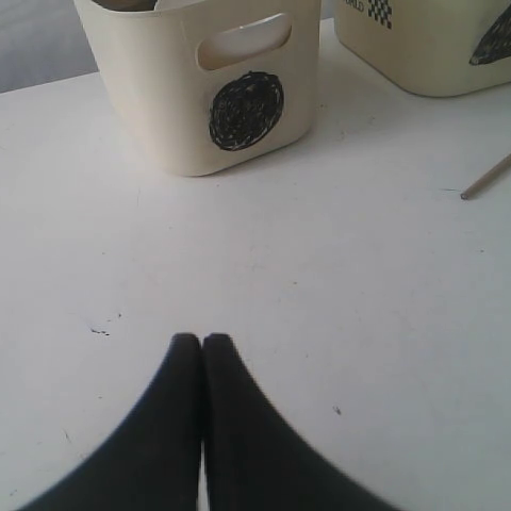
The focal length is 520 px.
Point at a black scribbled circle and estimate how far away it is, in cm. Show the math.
Pixel: (246, 109)
Edge pixels: (209, 130), (283, 91)
Size in pixels = √((283 − 209)² + (130 − 91)²) = 84 px
Actual size ≈ 6.8 cm
Distance = focal length × actual size ÷ size in pixels = 520 × 6.8 ÷ 84 = 42.1 cm
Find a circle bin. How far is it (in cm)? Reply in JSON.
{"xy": [211, 79], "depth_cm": 39.1}
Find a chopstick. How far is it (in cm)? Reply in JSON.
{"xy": [480, 185], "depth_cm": 38.2}
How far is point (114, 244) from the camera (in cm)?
39.8
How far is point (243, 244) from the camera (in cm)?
37.4
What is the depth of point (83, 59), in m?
0.737
